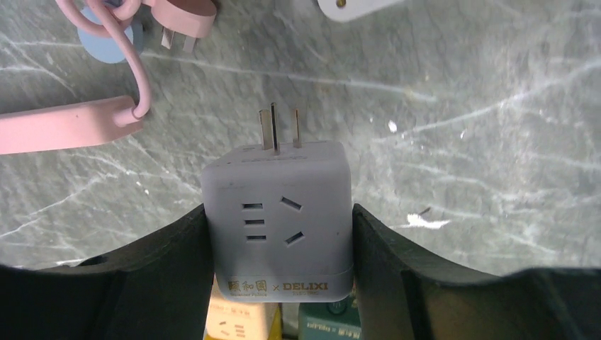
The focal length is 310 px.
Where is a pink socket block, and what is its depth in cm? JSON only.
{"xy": [76, 125], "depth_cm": 20.2}
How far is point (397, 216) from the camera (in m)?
0.244
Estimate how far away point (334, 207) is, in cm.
11.0
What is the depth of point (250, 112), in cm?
23.2
